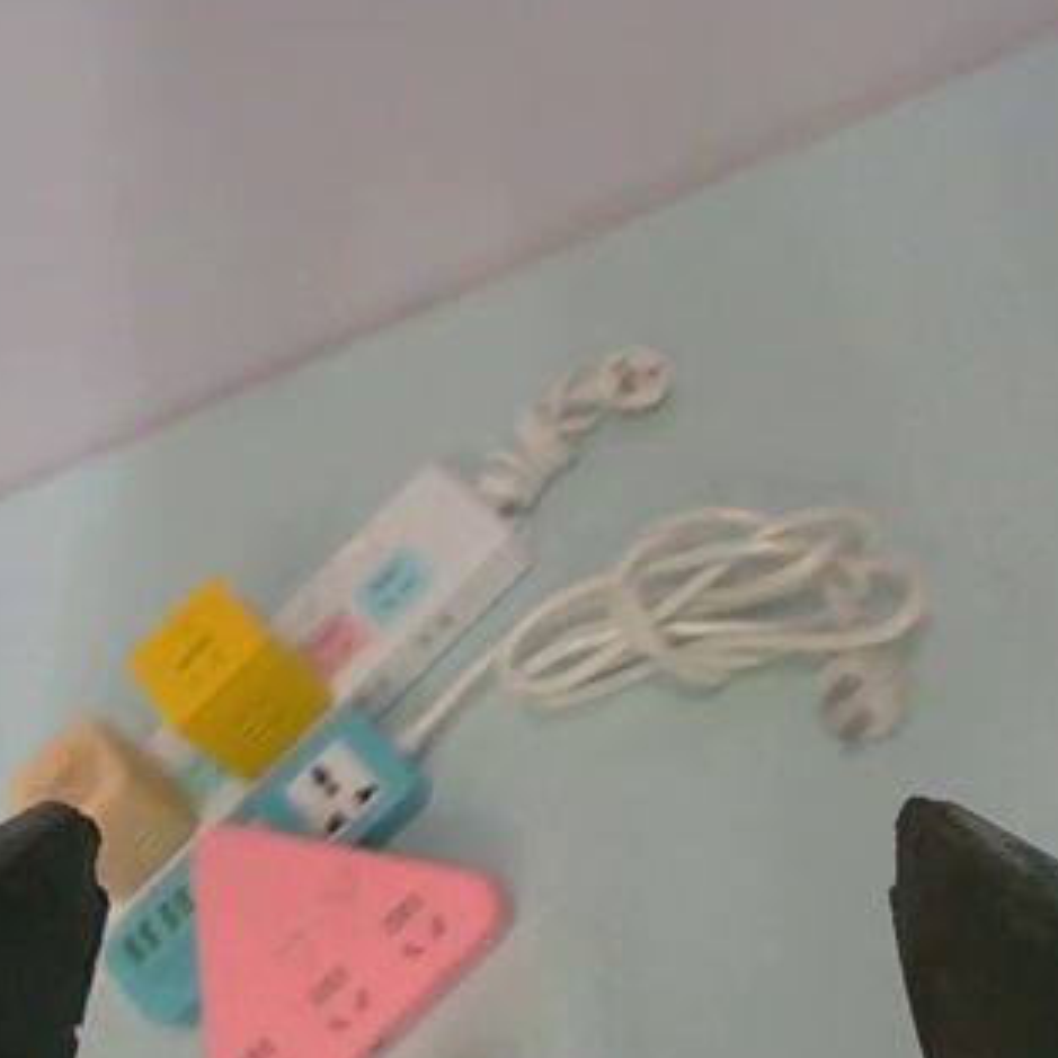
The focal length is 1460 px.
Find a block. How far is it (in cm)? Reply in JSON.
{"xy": [231, 687], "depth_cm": 63.8}
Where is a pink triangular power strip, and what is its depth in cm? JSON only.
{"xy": [343, 931], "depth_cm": 59.0}
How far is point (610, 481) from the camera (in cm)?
71.2
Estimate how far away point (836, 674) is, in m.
0.565
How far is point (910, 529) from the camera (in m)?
0.612
